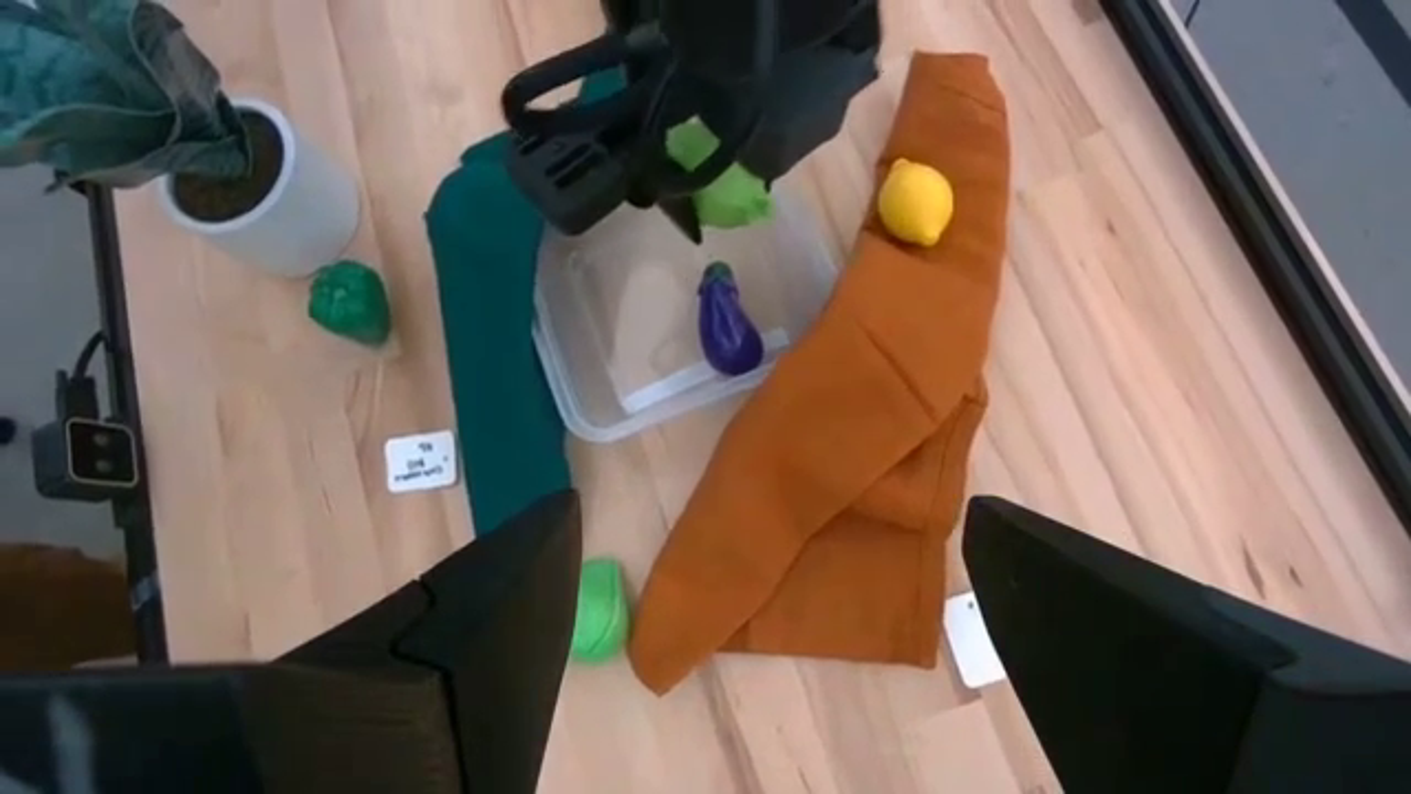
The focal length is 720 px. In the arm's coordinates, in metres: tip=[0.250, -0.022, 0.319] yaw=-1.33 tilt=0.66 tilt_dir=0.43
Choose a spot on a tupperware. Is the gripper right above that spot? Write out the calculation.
Tupperware: at (664, 331)
Spot straight below the gripper: (796, 591)
Offset right in the image ~ -0.080 m
Offset up in the image ~ 0.164 m
Image right, in the arm's axes = (cos(yaw), sin(yaw)) = (cos(-1.33), sin(-1.33)) = (0.238, -0.971)
Image up, in the arm's axes = (-sin(yaw), cos(yaw)) = (0.971, 0.238)
Move = offset right * image right + offset up * image up = -0.080 * (0.238, -0.971) + 0.164 * (0.971, 0.238) = (0.140, 0.117) m
New position = tip + move = (0.250, -0.022) + (0.140, 0.117) = (0.390, 0.095) m
Length of the move = sqrt(0.140**2 + 0.117**2) = 0.182 m
Lined up (within 0.02 m)? 0.182 >= 0.02, so no
